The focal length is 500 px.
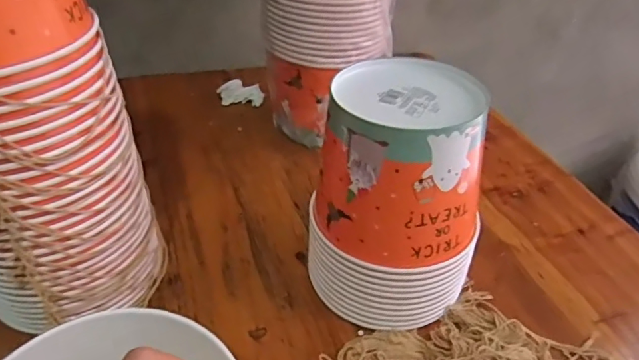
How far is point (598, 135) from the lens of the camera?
132.5 cm

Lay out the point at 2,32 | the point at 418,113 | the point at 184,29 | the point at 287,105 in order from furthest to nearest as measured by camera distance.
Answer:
1. the point at 184,29
2. the point at 287,105
3. the point at 418,113
4. the point at 2,32

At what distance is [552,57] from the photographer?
3.680ft

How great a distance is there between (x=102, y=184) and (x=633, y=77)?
1.288 metres

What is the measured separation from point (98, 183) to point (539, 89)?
104.7 cm

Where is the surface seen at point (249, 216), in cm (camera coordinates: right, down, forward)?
(-8.5, 4.4, 60.5)

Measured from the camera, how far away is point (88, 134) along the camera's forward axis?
38.4 centimetres

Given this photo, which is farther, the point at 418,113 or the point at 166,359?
the point at 418,113

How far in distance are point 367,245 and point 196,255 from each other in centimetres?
21.6

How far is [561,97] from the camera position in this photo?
47.25 inches

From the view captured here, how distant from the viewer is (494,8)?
99.8 cm

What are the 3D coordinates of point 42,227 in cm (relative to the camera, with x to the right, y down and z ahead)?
(-21.6, 3.7, 39.1)

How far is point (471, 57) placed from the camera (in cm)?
104.4

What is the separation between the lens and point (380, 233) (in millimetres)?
422

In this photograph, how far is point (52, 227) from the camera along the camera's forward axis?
0.396 metres

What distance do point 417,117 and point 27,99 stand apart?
0.934ft

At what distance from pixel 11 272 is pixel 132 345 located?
0.518 ft

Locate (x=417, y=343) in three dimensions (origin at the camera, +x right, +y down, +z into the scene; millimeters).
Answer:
(91, 151, 466)

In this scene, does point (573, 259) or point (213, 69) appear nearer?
point (573, 259)

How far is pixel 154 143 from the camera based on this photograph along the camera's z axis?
708mm

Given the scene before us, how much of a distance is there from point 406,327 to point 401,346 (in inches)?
0.96

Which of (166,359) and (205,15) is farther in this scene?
(205,15)

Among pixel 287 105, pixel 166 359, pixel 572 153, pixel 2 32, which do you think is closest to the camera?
pixel 166 359
